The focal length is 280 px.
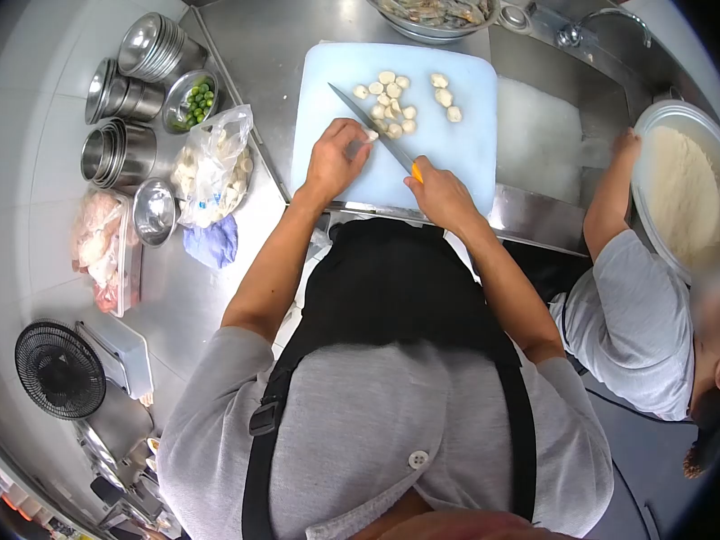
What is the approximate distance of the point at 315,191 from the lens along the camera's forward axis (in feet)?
1.36

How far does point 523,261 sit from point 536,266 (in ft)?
0.14

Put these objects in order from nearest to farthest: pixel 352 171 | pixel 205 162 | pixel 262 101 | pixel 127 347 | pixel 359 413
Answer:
1. pixel 359 413
2. pixel 205 162
3. pixel 352 171
4. pixel 262 101
5. pixel 127 347

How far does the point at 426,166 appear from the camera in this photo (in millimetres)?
401

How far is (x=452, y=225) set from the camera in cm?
36.8

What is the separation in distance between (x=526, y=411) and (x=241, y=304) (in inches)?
14.08

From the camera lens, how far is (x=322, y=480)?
11.9 centimetres

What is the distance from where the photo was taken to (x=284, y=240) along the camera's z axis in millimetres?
399

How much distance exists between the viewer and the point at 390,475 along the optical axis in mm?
129

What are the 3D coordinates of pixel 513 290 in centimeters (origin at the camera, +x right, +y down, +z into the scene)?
(21.3, 2.8, 34.0)

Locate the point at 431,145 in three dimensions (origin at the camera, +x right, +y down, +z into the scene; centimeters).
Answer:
(13.2, -22.6, 45.7)

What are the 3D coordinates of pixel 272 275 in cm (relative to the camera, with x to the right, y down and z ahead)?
(-12.5, 0.8, 38.1)

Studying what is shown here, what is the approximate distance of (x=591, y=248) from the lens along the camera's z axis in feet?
1.08

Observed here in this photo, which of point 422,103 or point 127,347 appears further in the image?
point 127,347

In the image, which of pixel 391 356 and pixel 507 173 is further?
pixel 507 173

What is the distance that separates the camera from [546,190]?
0.71m

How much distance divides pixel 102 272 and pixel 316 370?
0.72 meters

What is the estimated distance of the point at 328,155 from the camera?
1.293 ft

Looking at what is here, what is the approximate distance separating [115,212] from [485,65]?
0.87 metres

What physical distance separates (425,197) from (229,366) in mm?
346

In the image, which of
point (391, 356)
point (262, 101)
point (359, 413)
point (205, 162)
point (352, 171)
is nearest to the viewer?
point (359, 413)

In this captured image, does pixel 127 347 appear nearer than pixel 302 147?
No

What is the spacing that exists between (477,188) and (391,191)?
16.2cm
